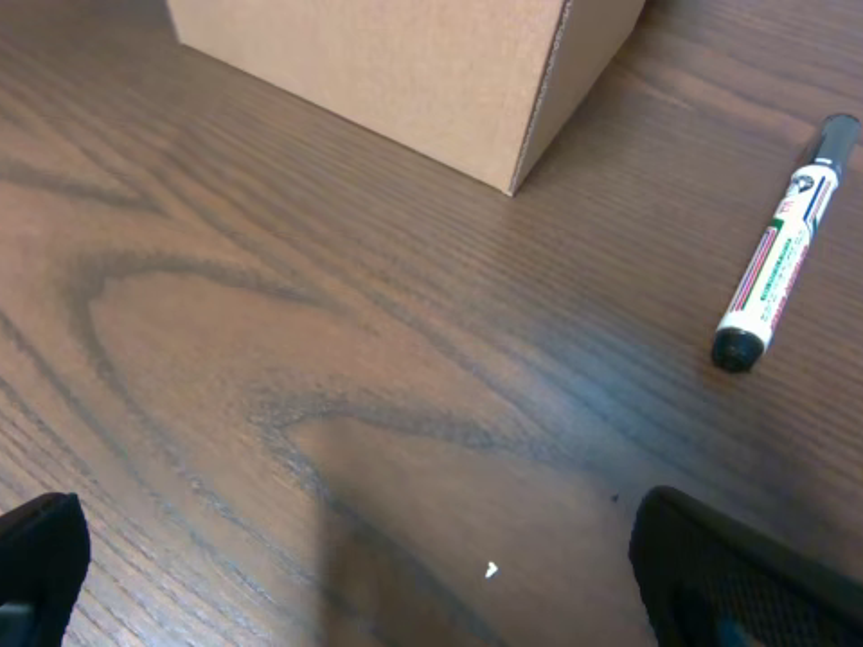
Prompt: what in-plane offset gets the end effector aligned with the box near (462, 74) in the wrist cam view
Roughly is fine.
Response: Right: 39 mm, then up: 65 mm.

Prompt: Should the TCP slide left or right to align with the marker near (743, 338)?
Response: Right.

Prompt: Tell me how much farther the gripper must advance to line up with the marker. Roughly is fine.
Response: About 101 mm.

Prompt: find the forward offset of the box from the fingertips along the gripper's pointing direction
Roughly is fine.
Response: About 155 mm.

